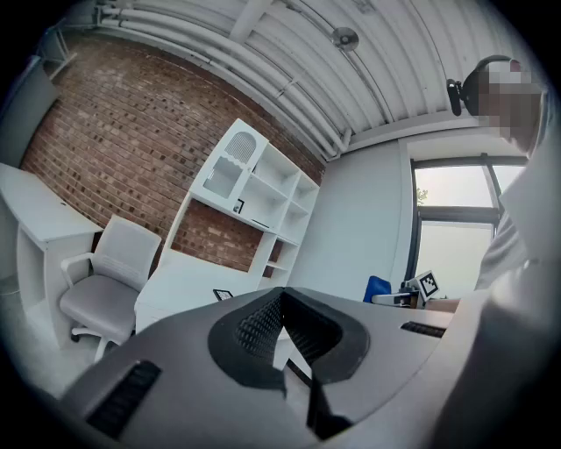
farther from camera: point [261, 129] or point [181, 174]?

Looks like point [261, 129].

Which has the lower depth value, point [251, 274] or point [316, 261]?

The closer one is point [251, 274].

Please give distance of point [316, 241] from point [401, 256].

About 35.5 in, straight-line.

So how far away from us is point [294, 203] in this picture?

Roughly 45.9 in.

